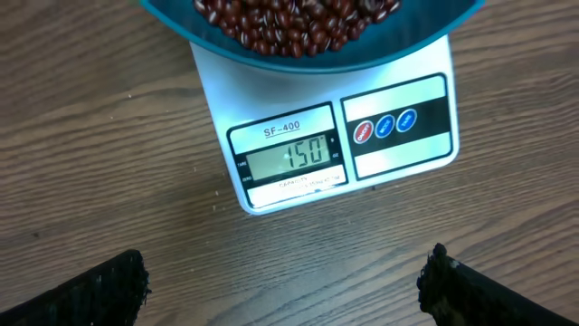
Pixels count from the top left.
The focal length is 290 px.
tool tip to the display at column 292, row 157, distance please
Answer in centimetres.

Measured at the fingertips, my distance to the display at column 292, row 157 is 10.3 cm.

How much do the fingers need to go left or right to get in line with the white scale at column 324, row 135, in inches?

Taken left-right from the claw, the white scale at column 324, row 135 is located 0.9 in to the right.

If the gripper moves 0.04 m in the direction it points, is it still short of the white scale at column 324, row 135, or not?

yes

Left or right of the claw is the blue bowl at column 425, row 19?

Relative to my fingers, the blue bowl at column 425, row 19 is on my right.

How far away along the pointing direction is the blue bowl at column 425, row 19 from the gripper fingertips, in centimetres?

The gripper's remaining advance to be level with the blue bowl at column 425, row 19 is 6.2 cm.

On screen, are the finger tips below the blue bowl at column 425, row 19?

Yes.

